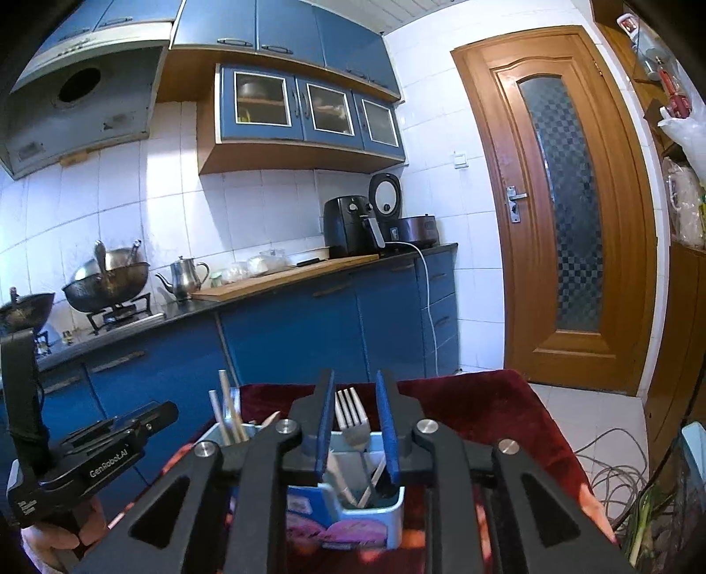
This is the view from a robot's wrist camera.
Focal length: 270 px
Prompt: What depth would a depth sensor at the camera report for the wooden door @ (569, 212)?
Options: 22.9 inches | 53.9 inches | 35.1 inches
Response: 35.1 inches

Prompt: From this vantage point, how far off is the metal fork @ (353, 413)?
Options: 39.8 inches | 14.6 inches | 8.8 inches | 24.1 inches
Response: 8.8 inches

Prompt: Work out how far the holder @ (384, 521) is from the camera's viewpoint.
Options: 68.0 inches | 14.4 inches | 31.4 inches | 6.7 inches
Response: 6.7 inches

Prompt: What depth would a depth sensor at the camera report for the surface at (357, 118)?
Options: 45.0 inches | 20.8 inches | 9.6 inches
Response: 45.0 inches

